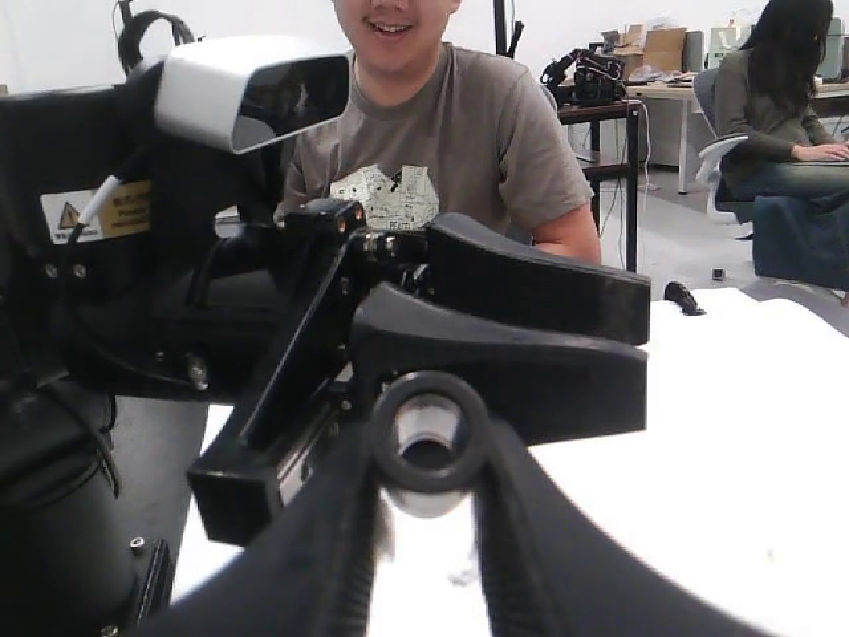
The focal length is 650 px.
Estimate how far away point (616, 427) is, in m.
0.163
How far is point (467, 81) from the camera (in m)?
0.715
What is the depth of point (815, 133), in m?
2.471
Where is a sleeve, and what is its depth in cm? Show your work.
Pixel: (544, 186)
Opposite edges: (506, 101), (556, 218)
Size in pixels = sqrt((556 - 506)^2 + (218 - 101)^2) = 127 px
Real size: about 14.1 cm
Depth = focal length * real size / size in pixels = 650 * 14.1 / 127 = 72.2 cm
